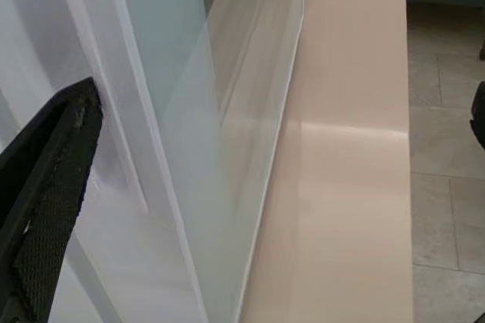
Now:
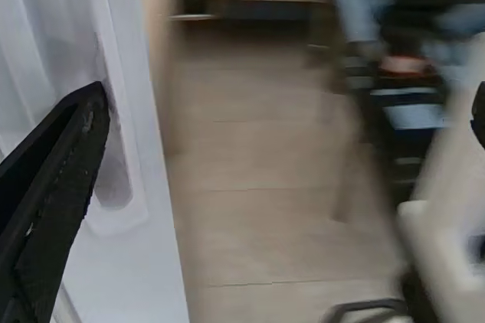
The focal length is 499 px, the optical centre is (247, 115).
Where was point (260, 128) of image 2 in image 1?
[423, 112]
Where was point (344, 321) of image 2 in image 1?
out of view
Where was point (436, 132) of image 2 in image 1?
out of view
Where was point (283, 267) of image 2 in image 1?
[437, 252]
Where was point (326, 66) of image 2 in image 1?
out of view
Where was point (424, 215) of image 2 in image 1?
out of view
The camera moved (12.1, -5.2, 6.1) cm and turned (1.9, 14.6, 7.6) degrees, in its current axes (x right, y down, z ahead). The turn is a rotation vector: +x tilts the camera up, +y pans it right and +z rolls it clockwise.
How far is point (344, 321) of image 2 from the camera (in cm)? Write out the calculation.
Match in image 1: out of view, so can't triangulate
Estimated depth ≈ 110.0 cm
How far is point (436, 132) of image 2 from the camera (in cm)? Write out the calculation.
Match in image 1: out of view, so can't triangulate
Estimated depth ≈ 64.1 cm
